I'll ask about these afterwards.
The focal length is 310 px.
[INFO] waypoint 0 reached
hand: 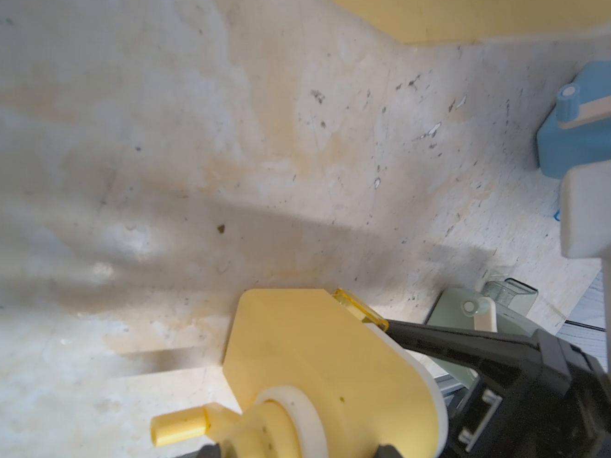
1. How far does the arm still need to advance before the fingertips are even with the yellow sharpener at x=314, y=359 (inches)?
0.8 inches.
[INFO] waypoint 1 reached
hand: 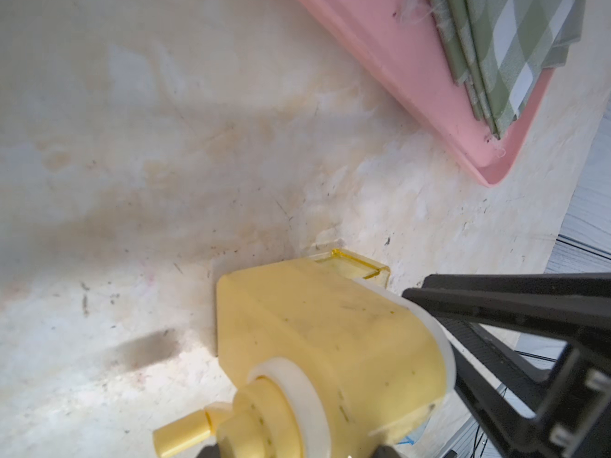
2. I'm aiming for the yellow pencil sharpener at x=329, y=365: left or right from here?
Right.
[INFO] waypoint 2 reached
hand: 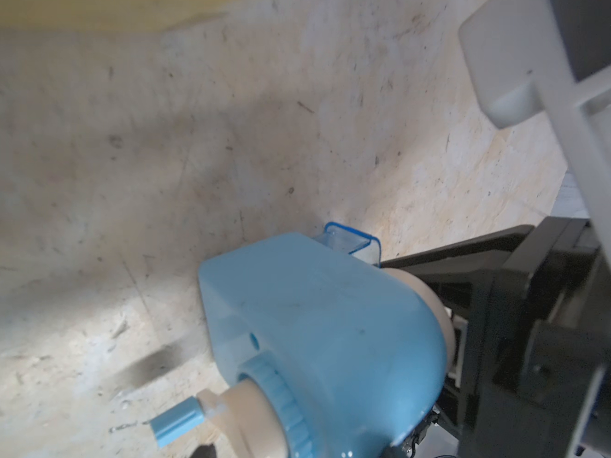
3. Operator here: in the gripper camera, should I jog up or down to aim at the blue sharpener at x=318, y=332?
Up.
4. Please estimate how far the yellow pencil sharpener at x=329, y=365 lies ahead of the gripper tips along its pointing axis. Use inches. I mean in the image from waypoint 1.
0.2 inches.
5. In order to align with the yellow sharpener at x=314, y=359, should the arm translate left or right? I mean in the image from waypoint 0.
Right.
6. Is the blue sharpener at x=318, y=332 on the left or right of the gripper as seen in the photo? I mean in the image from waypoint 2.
Right.
